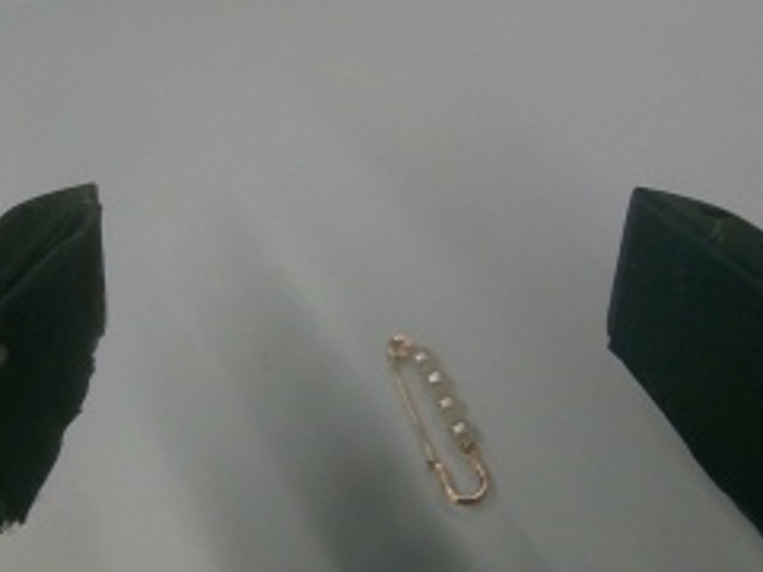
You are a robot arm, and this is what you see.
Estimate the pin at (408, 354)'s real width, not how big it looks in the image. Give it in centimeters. 1.1
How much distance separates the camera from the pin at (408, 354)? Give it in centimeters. 15.9
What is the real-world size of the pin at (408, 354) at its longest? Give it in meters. 0.038
